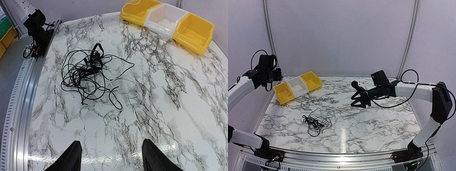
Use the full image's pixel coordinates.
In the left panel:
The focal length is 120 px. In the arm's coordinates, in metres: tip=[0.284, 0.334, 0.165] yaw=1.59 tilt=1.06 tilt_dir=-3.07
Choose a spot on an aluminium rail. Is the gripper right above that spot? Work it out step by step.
Aluminium rail: at (21, 99)
Where the gripper would land: (118, 154)
Error right in the image ≈ -0.308 m
Error up in the image ≈ 0.136 m
Image right, in the arm's axes = (cos(yaw), sin(yaw)) = (cos(1.59), sin(1.59)) = (-0.019, 1.000)
Image up, in the arm's axes = (-sin(yaw), cos(yaw)) = (-1.000, -0.019)
Move = error right · image right + error up · image up = -0.308 · (-0.019, 1.000) + 0.136 · (-1.000, -0.019) = (-0.130, -0.311) m
New position = tip + move = (0.284, 0.334) + (-0.130, -0.311) = (0.154, 0.023) m
Length of the move = √((-0.130)² + (-0.311)²) = 0.337 m
Lined up (within 0.02 m)? 0.337 ≥ 0.02, so no
